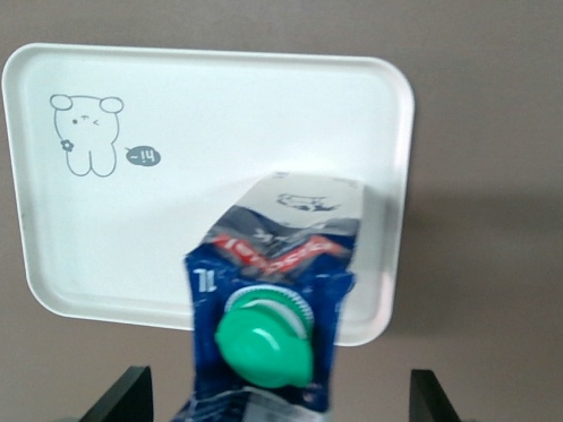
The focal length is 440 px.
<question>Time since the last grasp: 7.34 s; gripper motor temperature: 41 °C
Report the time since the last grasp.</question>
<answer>7.34 s</answer>
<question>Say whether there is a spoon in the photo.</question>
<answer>No, there isn't.</answer>
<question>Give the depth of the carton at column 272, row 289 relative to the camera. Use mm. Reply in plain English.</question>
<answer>The estimated depth of the carton at column 272, row 289 from the camera is 167 mm.</answer>
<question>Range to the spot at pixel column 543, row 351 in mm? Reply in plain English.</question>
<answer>The camera sees the spot at pixel column 543, row 351 at a depth of 330 mm.</answer>
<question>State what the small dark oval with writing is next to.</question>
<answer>The cartoon animal drawing</answer>
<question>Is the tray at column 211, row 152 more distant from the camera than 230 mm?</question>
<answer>Yes</answer>
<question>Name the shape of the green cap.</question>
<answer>Round</answer>
